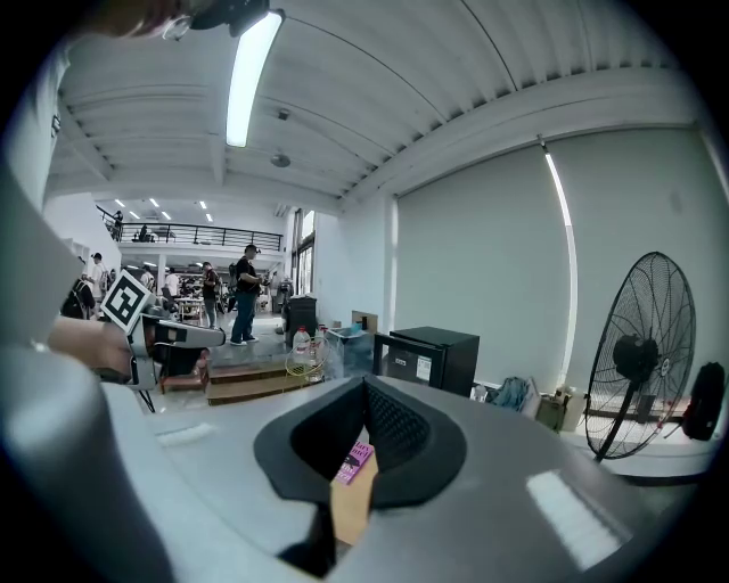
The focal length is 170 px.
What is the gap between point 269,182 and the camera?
2099 mm

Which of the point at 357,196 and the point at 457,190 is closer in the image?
the point at 457,190

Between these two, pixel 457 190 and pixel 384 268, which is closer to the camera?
pixel 457 190

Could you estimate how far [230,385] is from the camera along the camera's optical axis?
1.63m

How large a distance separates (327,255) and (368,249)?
128.3cm

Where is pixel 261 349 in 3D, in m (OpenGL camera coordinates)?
(-1.748, -0.983, -2.611)

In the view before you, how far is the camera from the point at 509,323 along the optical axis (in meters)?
1.14

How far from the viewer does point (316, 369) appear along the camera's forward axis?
2009 millimetres

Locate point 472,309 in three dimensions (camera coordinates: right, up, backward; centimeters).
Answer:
(98.0, -15.9, -140.5)

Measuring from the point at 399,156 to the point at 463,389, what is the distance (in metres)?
2.30

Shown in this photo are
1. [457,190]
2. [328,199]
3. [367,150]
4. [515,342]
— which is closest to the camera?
[515,342]

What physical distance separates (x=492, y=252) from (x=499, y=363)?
0.95 metres

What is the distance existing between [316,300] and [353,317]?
3.139ft

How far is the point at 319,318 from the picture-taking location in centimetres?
354.5

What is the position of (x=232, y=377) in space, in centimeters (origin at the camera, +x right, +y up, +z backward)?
(-163.1, -107.3, -171.0)

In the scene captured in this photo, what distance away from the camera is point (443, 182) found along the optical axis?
158.3cm

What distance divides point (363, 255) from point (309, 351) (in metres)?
1.51

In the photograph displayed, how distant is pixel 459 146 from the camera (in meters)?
1.20

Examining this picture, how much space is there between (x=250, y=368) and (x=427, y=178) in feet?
10.70

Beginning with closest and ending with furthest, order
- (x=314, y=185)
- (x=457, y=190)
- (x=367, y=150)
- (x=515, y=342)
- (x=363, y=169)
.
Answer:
(x=515, y=342) → (x=457, y=190) → (x=367, y=150) → (x=363, y=169) → (x=314, y=185)

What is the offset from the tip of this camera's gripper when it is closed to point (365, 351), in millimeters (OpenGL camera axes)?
(21, -618, -1765)

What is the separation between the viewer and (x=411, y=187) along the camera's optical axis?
6.230ft

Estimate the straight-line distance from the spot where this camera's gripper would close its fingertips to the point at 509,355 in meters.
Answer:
1.64

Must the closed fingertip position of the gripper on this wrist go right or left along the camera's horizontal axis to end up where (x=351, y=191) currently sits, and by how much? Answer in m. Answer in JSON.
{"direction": "left", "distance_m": 0.189}

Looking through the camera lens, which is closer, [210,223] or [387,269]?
[387,269]

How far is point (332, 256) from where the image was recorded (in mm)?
3165

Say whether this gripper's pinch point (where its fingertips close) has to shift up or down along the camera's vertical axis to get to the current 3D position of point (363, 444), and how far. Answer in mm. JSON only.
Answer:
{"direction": "down", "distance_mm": 752}
